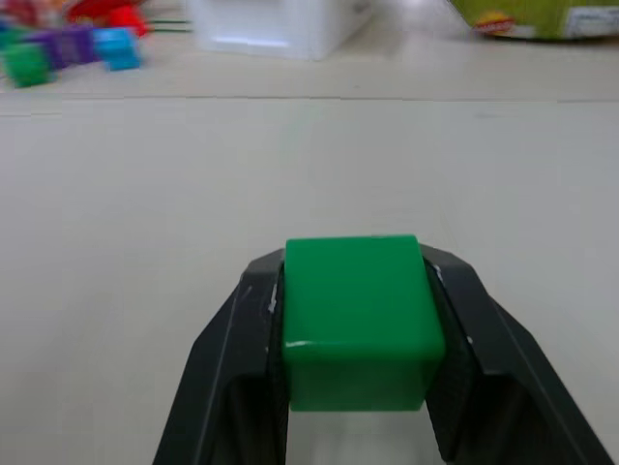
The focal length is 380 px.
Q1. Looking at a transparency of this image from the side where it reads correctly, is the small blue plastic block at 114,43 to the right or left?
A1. left

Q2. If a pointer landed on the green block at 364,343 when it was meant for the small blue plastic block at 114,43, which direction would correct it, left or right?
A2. left

